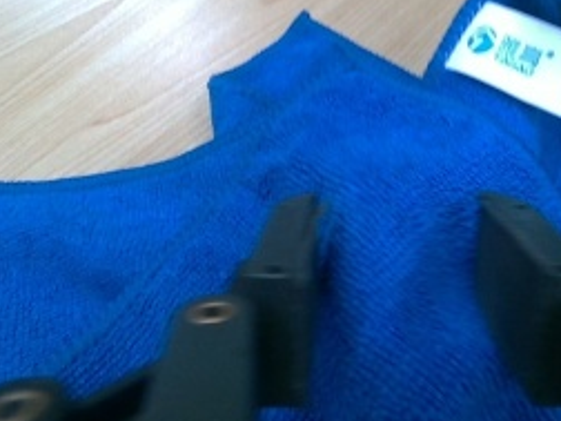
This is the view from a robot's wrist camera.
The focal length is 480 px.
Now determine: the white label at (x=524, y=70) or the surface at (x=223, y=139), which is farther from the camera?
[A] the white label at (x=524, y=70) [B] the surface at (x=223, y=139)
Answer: [B] the surface at (x=223, y=139)
